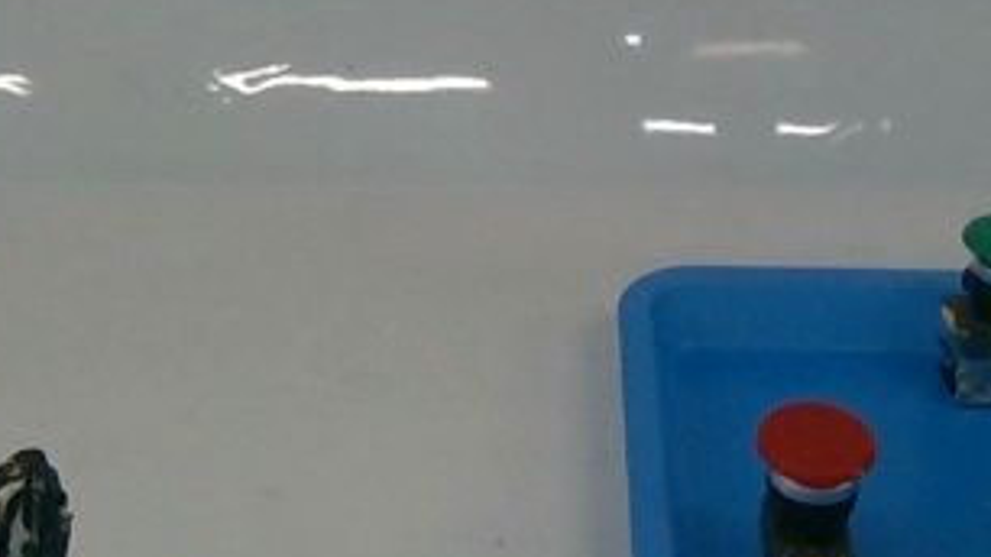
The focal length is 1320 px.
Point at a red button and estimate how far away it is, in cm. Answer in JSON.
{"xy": [814, 445], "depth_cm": 41.3}
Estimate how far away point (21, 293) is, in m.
0.64
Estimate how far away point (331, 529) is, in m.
0.49
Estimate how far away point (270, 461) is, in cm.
52.8
